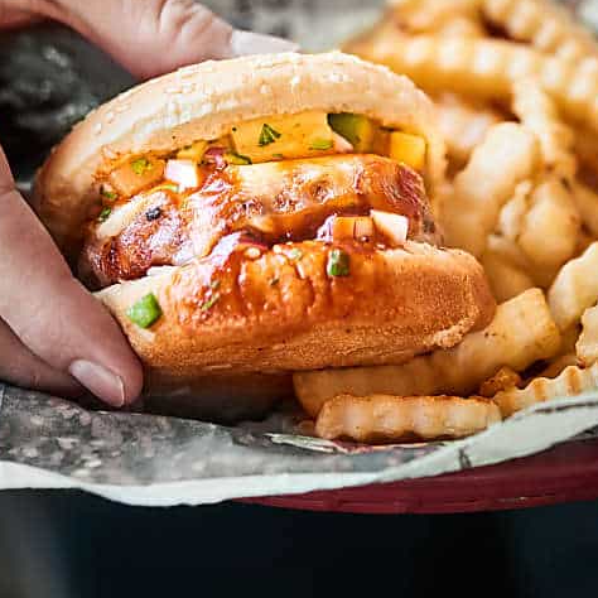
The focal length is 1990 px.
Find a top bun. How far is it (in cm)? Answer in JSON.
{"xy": [215, 116], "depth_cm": 44.5}
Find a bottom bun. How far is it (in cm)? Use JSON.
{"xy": [304, 309], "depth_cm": 41.8}
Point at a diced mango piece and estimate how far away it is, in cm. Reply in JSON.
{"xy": [284, 136], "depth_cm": 45.2}
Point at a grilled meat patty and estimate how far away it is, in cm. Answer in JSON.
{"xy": [250, 212], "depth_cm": 43.3}
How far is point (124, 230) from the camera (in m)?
0.450
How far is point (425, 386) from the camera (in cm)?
46.4
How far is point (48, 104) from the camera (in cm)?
54.8
